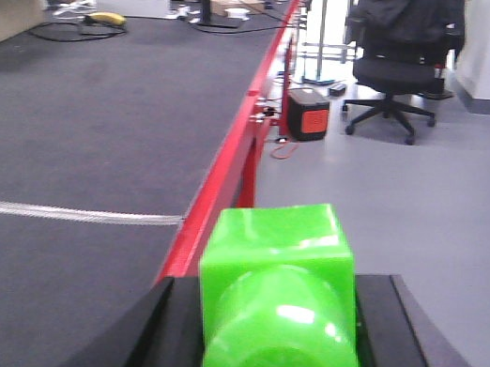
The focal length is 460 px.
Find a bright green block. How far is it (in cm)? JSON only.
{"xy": [279, 277], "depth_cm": 9.2}
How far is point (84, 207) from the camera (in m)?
0.767
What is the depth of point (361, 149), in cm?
268.8
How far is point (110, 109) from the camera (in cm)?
111.9
